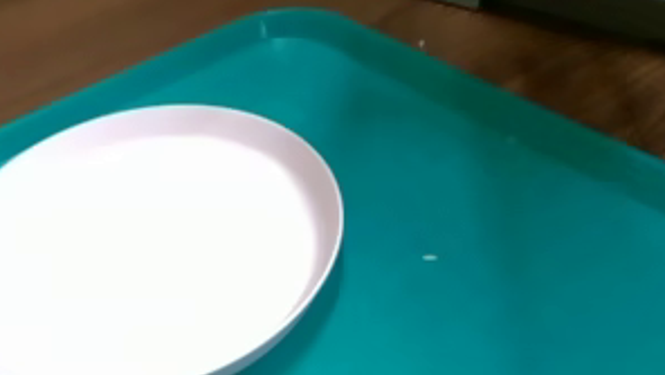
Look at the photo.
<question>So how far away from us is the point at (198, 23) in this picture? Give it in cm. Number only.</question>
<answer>52.6</answer>
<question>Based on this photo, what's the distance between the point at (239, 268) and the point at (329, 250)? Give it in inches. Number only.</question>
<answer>1.6</answer>
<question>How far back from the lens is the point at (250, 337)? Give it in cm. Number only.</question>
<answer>29.5</answer>
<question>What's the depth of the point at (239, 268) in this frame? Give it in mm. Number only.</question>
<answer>324</answer>
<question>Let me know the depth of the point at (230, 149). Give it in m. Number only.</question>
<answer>0.382</answer>
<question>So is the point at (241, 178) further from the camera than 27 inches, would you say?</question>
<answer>nope</answer>
